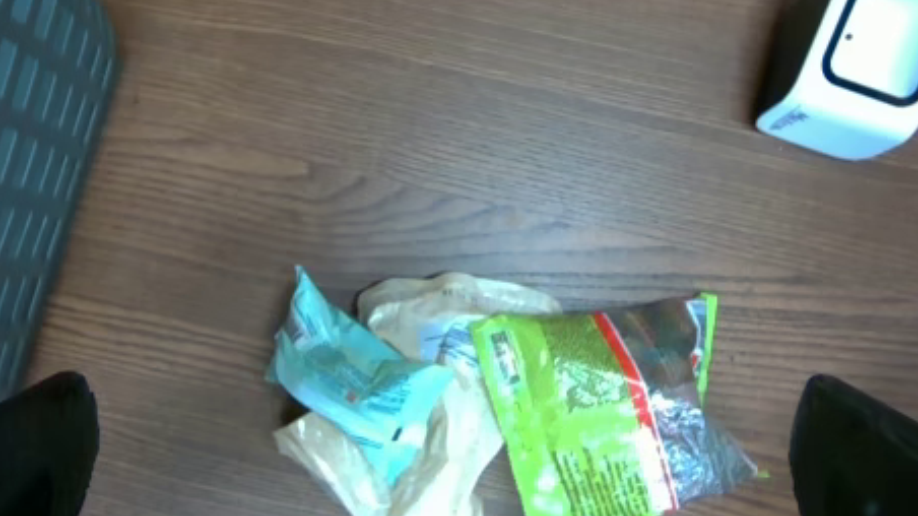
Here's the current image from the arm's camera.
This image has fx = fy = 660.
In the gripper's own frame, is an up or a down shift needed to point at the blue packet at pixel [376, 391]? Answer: It's down.
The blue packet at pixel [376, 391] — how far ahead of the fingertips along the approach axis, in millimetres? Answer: 208 mm forward.
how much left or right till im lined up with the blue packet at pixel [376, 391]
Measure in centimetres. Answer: It's 3.3 cm to the left.
